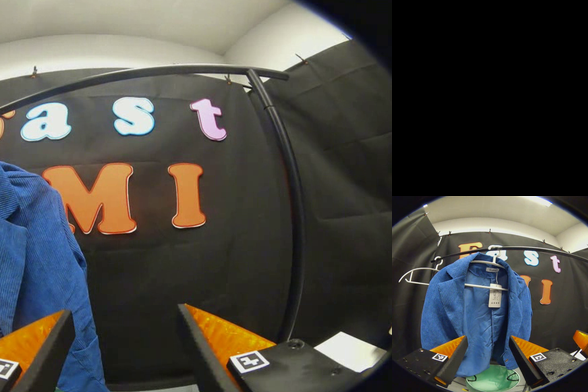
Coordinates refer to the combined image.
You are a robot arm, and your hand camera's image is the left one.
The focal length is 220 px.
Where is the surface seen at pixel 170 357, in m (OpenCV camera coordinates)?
(-0.038, 0.912, 0.798)

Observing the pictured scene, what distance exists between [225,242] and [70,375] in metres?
0.824

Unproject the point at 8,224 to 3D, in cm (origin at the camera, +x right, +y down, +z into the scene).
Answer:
(-28.8, 4.6, 23.9)

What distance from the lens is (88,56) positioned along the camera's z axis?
963 millimetres

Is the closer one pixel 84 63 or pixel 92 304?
pixel 92 304

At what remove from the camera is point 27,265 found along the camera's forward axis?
270 mm

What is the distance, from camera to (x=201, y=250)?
91.0 centimetres

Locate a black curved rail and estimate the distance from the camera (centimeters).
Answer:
(118, 78), 25.3 centimeters

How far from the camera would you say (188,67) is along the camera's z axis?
263 millimetres

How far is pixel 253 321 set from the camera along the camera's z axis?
0.958 metres

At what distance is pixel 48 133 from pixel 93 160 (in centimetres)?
25.9

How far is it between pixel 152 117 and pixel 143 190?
0.408 meters

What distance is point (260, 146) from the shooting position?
111.5 centimetres

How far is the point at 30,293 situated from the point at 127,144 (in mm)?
764

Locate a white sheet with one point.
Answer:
(351, 351)

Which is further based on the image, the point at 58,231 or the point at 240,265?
the point at 240,265

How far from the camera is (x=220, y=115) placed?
3.526ft

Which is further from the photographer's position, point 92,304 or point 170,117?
point 170,117

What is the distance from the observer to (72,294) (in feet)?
1.002
